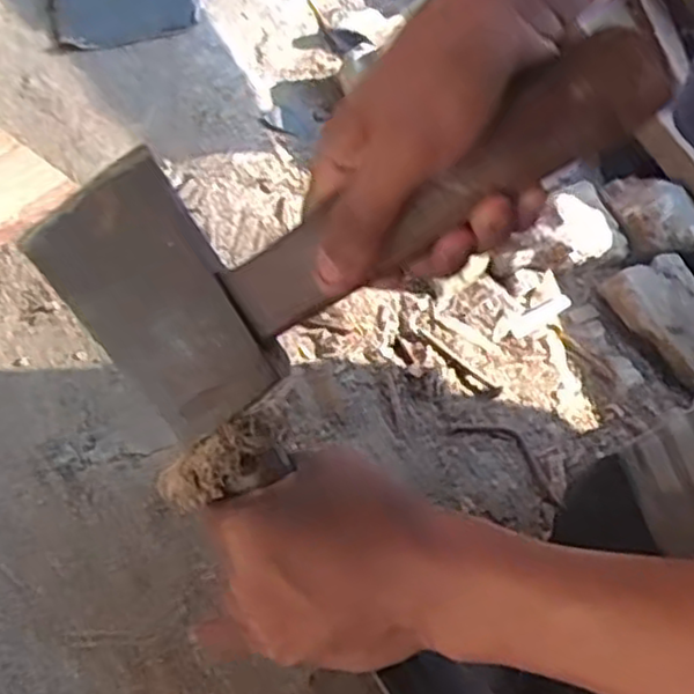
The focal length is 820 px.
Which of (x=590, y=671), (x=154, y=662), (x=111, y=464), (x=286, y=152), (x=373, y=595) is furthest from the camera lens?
(x=286, y=152)

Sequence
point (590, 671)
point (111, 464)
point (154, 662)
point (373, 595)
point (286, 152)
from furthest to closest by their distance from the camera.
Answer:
point (286, 152) → point (111, 464) → point (154, 662) → point (373, 595) → point (590, 671)

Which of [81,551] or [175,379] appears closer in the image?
[175,379]

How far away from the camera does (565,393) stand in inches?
19.37

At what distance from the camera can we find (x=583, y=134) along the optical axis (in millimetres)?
292

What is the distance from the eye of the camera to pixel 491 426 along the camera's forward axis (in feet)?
1.57

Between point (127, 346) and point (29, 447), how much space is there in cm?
16.5

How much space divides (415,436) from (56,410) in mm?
207

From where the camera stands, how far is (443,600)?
299mm

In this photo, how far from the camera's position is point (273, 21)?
0.66m

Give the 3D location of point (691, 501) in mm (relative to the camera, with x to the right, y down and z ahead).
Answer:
(148, 66, 354)

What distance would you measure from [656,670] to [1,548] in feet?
1.08

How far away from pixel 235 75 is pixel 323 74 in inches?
2.71

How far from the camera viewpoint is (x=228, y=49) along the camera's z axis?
633 mm

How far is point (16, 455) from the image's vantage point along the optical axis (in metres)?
0.45

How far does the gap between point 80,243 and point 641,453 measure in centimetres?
26.7

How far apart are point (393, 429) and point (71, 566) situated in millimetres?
188

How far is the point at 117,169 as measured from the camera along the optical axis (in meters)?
0.32

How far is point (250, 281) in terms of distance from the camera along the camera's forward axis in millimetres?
326

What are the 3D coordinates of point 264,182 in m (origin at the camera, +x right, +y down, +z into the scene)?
(-0.058, -0.115, 0.574)

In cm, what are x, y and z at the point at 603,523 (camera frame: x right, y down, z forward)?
(11.4, 7.9, 36.7)

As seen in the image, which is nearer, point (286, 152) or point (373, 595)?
point (373, 595)

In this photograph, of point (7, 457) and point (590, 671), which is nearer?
point (590, 671)
